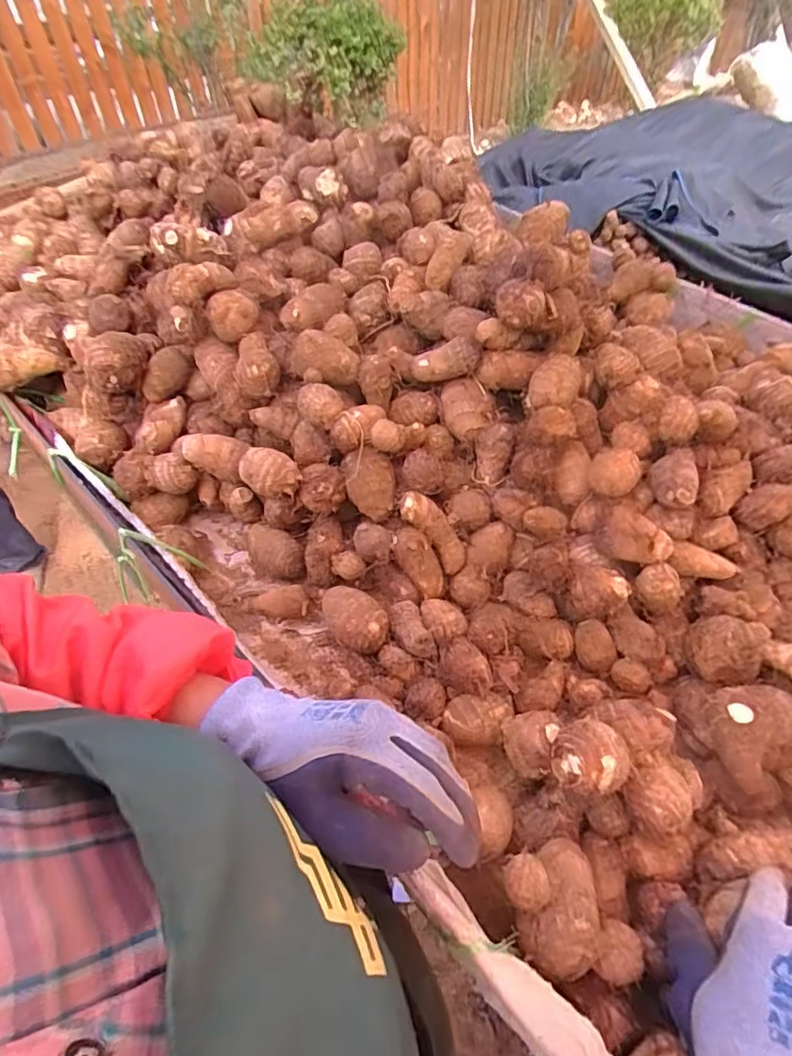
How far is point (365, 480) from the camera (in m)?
0.532
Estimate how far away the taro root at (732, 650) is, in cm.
46.3
